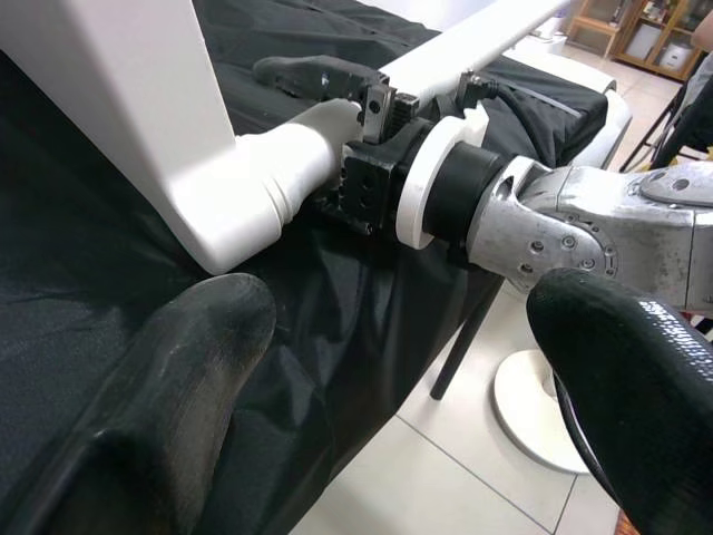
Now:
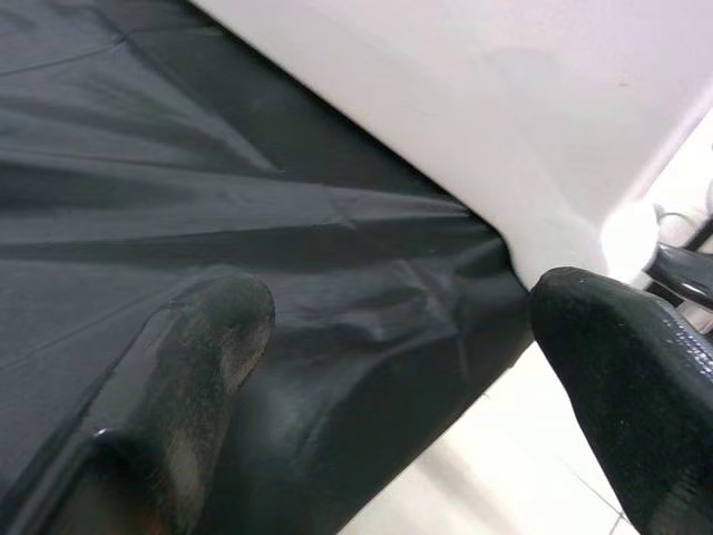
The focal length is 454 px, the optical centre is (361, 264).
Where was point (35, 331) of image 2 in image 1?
out of view
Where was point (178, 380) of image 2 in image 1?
on the gripper
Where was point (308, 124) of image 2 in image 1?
hidden
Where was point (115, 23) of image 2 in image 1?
out of view
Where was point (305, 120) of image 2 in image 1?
hidden
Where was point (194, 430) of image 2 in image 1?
on the gripper
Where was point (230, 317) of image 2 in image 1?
on the gripper
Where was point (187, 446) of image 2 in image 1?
on the gripper
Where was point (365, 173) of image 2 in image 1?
hidden
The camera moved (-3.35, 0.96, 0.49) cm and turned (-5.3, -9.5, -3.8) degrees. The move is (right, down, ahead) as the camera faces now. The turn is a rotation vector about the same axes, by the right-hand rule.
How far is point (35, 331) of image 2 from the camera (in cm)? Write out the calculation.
Match in image 1: out of view, so can't triangulate
Estimated depth ≈ 14.8 cm
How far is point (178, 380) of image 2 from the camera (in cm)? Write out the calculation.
Match in image 1: it moves with the camera, so can't triangulate
Estimated depth ≈ 6.2 cm
